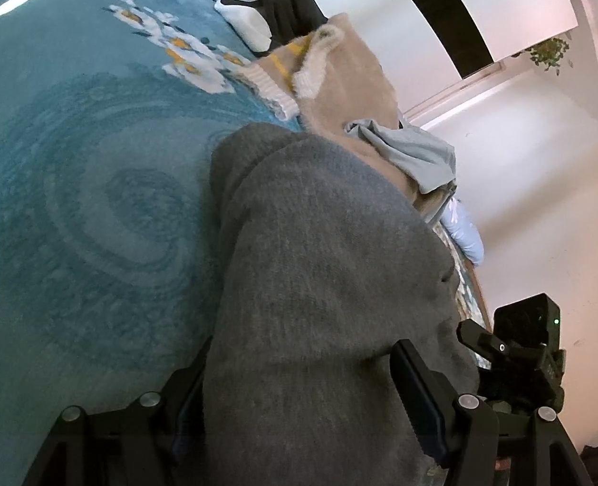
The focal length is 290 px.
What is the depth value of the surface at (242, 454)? Depth: 0.062 m.
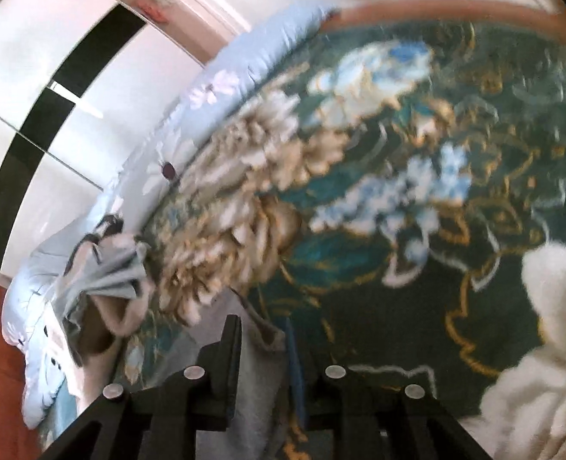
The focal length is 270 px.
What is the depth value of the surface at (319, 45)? Depth: 0.451 m.
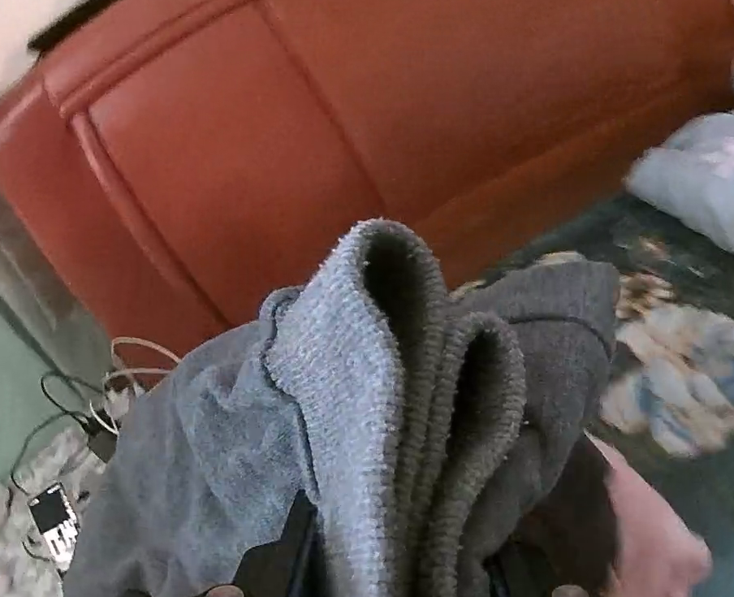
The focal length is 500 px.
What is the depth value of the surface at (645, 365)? Depth: 0.464 m.
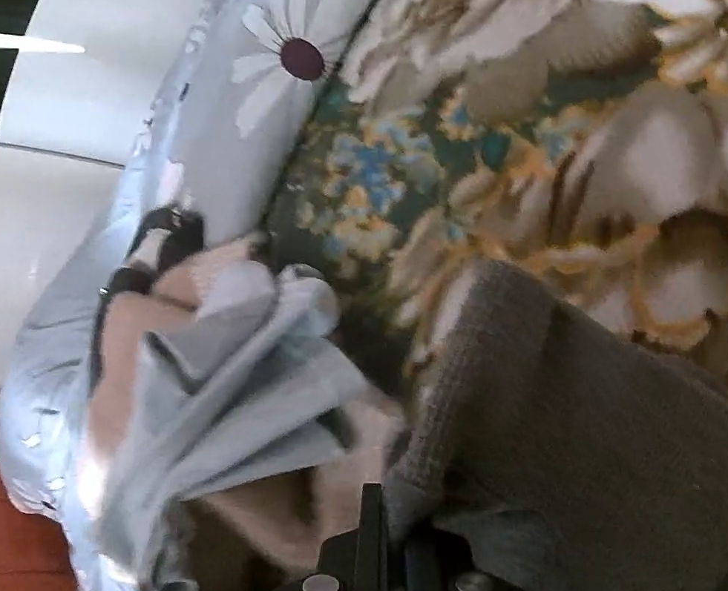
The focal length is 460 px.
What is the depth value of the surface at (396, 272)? Depth: 0.226 m.
